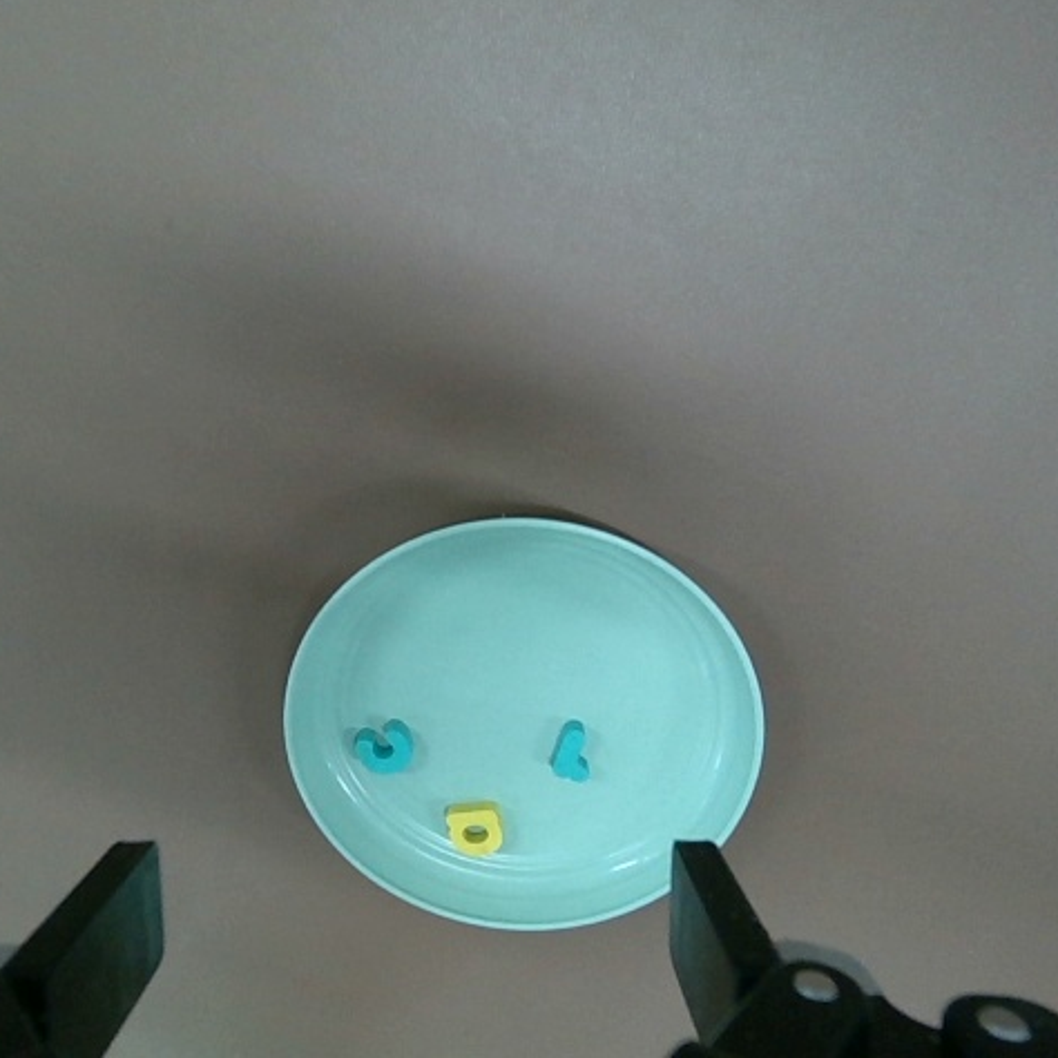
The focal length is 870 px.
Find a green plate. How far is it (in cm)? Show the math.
Pixel: (646, 635)
Endpoints: (284, 724), (764, 724)
Size in the image = 764 − 284 = 480 px
True size ≈ 19.7 cm
Depth = focal length × true size ÷ size in the image = 870 × 19.7 ÷ 480 = 35.7 cm
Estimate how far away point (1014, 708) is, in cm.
36.6
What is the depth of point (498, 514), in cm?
35.1
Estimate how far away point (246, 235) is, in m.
0.319
